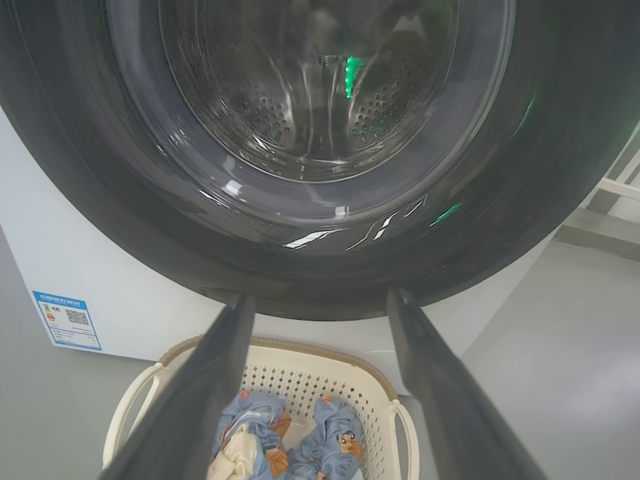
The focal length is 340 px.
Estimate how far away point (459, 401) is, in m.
0.065
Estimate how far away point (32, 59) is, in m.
0.236
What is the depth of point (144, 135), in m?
0.296
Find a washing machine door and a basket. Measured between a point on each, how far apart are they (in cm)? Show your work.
Washing machine door: pixel (98, 172), depth ≈ 28.8 cm
Basket: pixel (372, 390), depth ≈ 44.2 cm
Gap across the image ≈ 35.8 cm
Depth gap = 44.2 − 28.8 = 15.4 cm
Total distance = √(gap across the image² + depth gap²) = √(35.8² + 15.4²) = 39.0 cm
